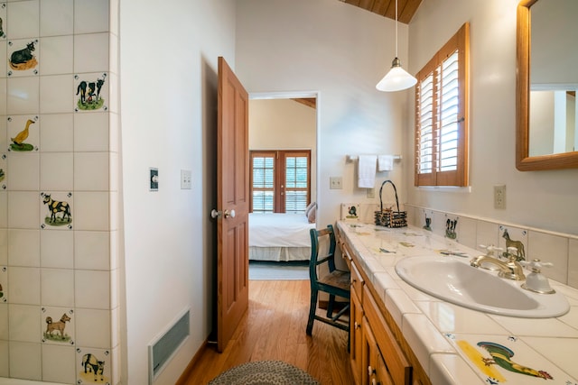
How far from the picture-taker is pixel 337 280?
69.0 inches

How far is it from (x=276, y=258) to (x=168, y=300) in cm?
220

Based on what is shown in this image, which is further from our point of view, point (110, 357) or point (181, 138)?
point (181, 138)

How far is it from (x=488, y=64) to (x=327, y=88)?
128 cm

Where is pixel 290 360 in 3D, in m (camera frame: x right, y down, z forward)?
(0.01, 1.10, 1.57)

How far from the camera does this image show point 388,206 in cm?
216

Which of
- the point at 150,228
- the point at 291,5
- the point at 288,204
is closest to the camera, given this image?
the point at 150,228

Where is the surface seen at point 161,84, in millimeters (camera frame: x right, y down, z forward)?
(-619, -525, 1165)

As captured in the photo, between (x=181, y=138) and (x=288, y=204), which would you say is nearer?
(x=181, y=138)

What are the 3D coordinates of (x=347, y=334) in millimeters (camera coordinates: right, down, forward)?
(446, 1092, 1839)

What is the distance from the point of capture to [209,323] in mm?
1757

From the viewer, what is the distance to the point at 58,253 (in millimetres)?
927

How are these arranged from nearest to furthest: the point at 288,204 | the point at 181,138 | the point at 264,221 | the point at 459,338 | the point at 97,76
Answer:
the point at 459,338
the point at 97,76
the point at 181,138
the point at 264,221
the point at 288,204

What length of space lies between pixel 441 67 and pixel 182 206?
182cm

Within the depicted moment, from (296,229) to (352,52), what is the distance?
218 centimetres

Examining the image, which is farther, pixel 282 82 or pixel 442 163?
pixel 282 82

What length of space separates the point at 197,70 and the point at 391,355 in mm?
1766

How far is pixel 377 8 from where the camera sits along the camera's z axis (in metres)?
2.08

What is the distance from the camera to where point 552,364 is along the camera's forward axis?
42 cm

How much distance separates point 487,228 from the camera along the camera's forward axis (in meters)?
1.09

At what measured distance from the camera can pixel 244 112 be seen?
2.09 metres

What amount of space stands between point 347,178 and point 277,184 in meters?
3.59

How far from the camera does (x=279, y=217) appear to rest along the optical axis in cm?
415
